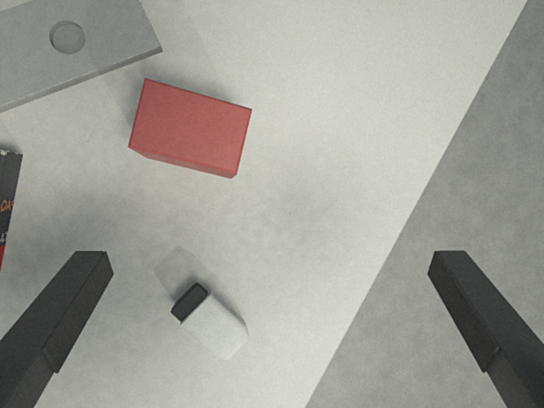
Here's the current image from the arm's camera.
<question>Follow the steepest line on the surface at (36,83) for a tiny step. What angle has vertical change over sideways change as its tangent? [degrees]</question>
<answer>0</answer>
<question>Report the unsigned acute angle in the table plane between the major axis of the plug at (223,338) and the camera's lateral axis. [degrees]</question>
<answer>46</answer>
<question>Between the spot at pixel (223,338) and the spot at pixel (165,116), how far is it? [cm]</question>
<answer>13.2</answer>
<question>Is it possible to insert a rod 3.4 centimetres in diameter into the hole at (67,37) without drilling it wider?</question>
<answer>No.</answer>
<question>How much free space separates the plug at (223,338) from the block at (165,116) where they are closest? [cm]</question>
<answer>6.8</answer>
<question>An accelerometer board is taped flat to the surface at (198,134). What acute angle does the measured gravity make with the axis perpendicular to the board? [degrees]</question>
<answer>0</answer>
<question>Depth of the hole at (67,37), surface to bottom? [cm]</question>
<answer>0.5</answer>
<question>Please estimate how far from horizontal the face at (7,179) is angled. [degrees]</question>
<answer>90</answer>
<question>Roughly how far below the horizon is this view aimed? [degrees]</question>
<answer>80</answer>
